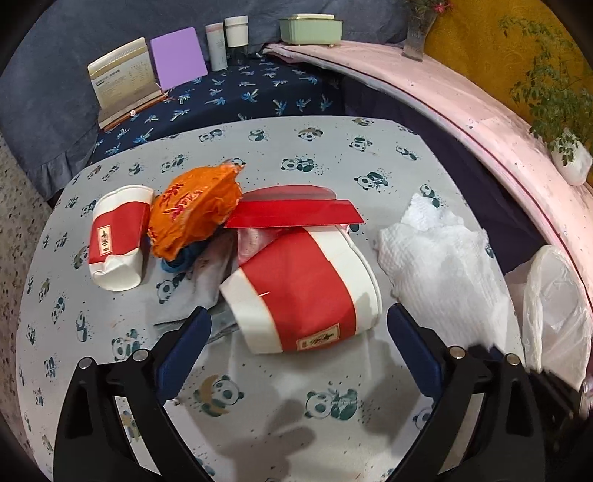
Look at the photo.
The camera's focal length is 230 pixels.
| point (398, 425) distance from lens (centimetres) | 10.9 |
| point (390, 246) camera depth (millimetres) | 172 |
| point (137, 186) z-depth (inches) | 6.8 |
